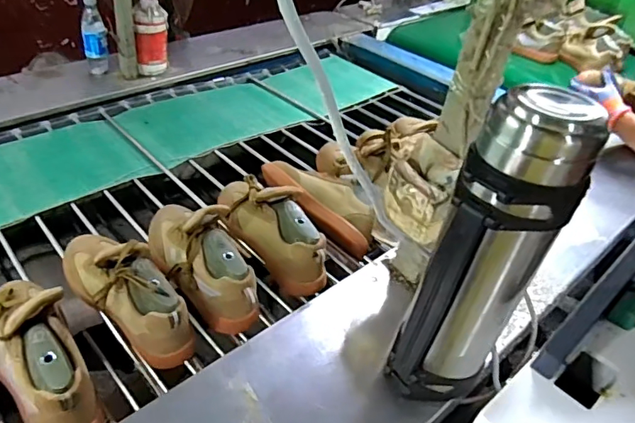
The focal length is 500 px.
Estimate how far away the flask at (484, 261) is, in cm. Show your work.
Opposite edges: (569, 88), (414, 399)
Actual size across the view ≈ 39.2 cm
Size in the image = √((569 - 414)² + (399 - 88)²) = 347 px
Depth = focal length · actual size / size in the image = 500 · 39.2 / 347 = 56.5 cm
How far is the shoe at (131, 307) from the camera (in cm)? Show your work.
Opposite edges: (74, 237), (193, 354)
Actual size across the view ≈ 24.5 cm
Size in the image = √((193 - 74)² + (354 - 237)²) = 167 px
Depth = focal length · actual size / size in the image = 500 · 24.5 / 167 = 73.4 cm
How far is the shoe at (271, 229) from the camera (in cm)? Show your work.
Opposite edges: (232, 182), (322, 289)
Actual size across the view ≈ 24.6 cm
Size in the image = √((322 - 232)² + (289 - 182)²) = 140 px
Depth = focal length · actual size / size in the image = 500 · 24.6 / 140 = 87.9 cm
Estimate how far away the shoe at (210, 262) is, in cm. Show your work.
Opposite edges: (178, 205), (233, 335)
Actual size across the view ≈ 23.0 cm
Size in the image = √((233 - 178)² + (335 - 205)²) = 141 px
Depth = focal length · actual size / size in the image = 500 · 23.0 / 141 = 81.6 cm
